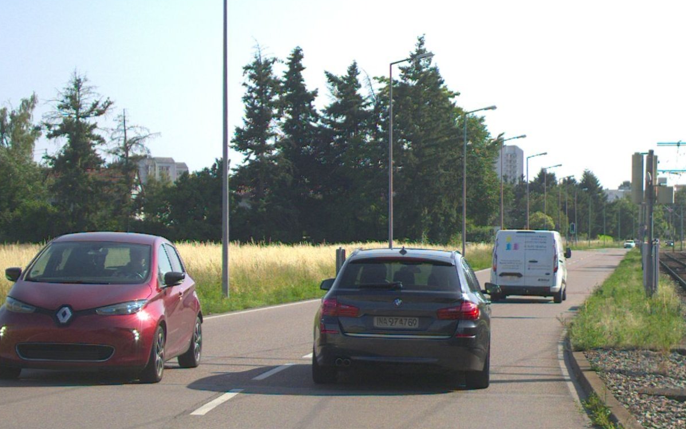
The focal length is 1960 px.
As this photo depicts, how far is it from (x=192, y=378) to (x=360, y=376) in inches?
78.2

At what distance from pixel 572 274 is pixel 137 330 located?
3288 cm

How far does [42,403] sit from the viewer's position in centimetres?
1723

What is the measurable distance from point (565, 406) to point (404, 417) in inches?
89.7

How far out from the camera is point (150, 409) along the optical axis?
55.8 feet

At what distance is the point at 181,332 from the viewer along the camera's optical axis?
21.1m

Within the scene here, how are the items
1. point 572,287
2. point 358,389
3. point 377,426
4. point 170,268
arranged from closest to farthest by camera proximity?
point 377,426 → point 358,389 → point 170,268 → point 572,287

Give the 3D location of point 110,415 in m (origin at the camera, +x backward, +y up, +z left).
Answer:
(-16.49, -1.67, 1.95)

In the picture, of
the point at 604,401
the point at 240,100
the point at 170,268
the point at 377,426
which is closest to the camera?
the point at 377,426

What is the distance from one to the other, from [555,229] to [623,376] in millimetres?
30530

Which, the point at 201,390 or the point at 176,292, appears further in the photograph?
the point at 176,292

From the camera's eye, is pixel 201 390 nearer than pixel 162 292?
Yes

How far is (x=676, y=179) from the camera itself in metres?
43.8

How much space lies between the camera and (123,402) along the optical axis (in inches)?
691

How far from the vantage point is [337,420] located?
1657 cm

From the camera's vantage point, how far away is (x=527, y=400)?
19.3m

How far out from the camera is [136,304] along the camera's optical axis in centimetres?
2044

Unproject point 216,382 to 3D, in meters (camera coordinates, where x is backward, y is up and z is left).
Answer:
(-20.46, -1.74, 1.32)

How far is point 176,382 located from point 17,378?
5.35 feet

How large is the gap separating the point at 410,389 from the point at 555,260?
1267 inches

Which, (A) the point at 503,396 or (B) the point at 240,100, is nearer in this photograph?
(A) the point at 503,396

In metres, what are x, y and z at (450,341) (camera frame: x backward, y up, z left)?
(-19.28, -1.24, -1.06)

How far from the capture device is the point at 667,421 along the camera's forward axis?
1696cm
